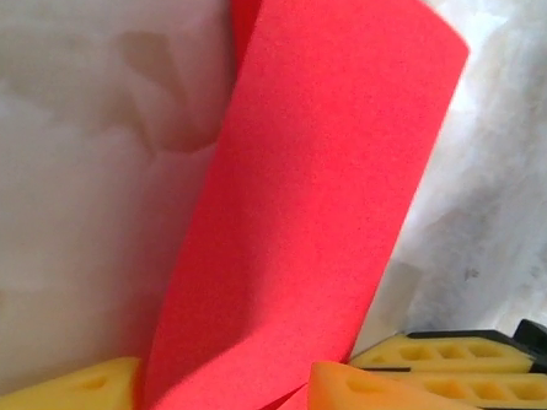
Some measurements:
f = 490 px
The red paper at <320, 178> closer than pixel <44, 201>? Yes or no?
no
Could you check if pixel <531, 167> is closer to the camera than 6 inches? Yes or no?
no
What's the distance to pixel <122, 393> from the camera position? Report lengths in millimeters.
~75 millimeters
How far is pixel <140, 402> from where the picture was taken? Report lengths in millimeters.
~87 millimeters
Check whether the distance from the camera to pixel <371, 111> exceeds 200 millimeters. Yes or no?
no
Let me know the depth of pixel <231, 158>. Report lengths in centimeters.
~8.6 centimeters
